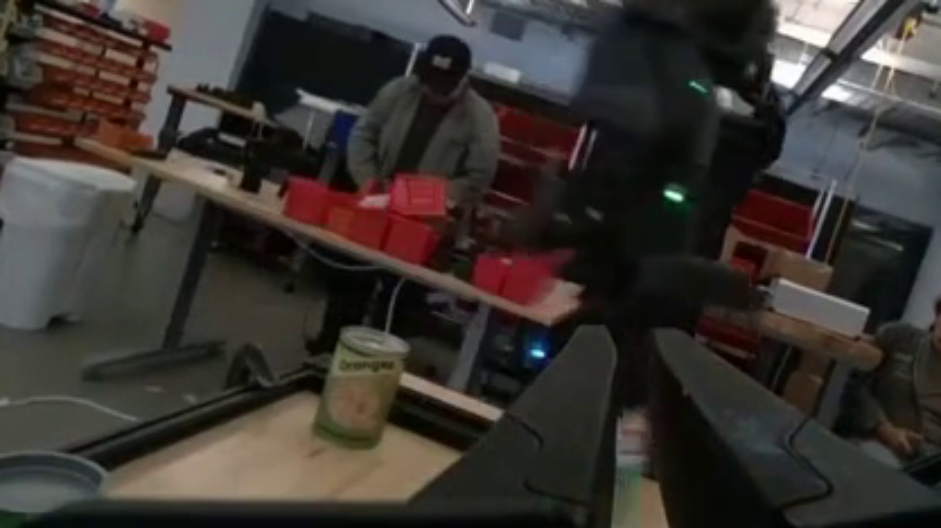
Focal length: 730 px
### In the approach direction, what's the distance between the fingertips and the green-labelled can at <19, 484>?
It's 21.7 centimeters.

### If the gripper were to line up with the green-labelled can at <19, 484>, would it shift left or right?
Left, no doubt.

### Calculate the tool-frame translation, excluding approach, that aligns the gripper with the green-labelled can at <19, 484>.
You'd move 30.4 centimeters left and 19.7 centimeters down.

